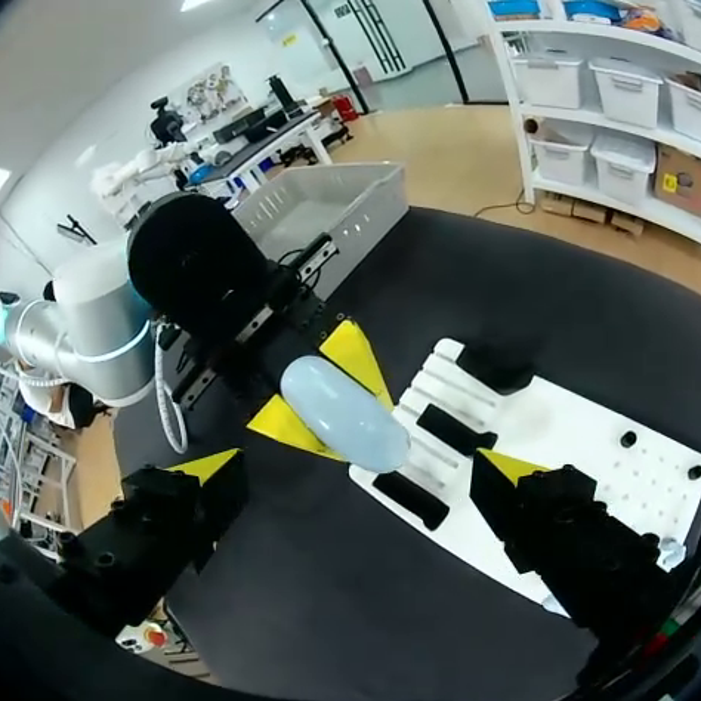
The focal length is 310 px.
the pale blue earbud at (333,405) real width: 2.3 centimeters
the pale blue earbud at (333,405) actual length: 5.5 centimeters
